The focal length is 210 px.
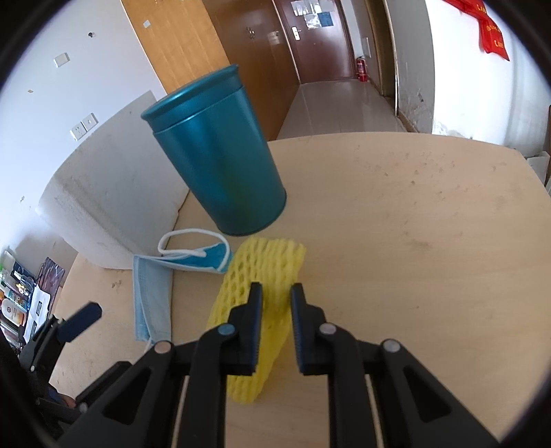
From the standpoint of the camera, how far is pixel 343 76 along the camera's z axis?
2679mm

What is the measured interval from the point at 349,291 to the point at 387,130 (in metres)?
1.88

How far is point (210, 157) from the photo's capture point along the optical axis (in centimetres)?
14.2

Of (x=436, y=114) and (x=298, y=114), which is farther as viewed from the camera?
(x=298, y=114)

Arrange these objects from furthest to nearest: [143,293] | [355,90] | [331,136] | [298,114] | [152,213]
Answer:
1. [355,90]
2. [298,114]
3. [331,136]
4. [152,213]
5. [143,293]

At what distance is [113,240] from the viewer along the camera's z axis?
0.17m

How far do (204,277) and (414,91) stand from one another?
70.59 inches

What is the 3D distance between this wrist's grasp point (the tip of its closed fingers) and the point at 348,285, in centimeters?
5.4

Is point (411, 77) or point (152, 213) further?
point (411, 77)

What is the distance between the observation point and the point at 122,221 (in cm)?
17.2

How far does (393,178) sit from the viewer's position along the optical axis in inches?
7.61

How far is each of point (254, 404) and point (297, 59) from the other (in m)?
3.89

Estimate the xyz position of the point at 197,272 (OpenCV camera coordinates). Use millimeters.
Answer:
(-77, 37, 196)

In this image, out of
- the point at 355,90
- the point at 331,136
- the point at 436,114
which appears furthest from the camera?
the point at 355,90

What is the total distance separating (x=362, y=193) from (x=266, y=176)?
0.315 ft

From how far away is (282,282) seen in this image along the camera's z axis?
0.13 metres

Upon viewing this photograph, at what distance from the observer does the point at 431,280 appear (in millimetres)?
125

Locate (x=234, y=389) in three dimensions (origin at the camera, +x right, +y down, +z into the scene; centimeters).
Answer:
(-2.7, 10.1, 10.8)

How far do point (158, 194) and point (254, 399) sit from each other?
0.762ft

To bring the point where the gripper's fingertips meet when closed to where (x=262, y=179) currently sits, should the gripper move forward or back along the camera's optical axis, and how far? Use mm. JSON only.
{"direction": "forward", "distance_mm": 46}

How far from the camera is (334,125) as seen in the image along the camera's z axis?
1721 millimetres

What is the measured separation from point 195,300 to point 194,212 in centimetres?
12.3

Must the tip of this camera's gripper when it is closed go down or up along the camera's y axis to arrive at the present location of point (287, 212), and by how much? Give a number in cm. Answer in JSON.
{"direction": "up", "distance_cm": 5.8}

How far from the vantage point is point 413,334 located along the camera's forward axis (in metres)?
0.11

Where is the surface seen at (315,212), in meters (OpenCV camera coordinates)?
(0.038, -0.021, 0.196)

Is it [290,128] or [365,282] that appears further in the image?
[290,128]

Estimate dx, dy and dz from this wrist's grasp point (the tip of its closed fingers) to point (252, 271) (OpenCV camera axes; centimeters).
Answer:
(-1.6, -1.3, 0.4)
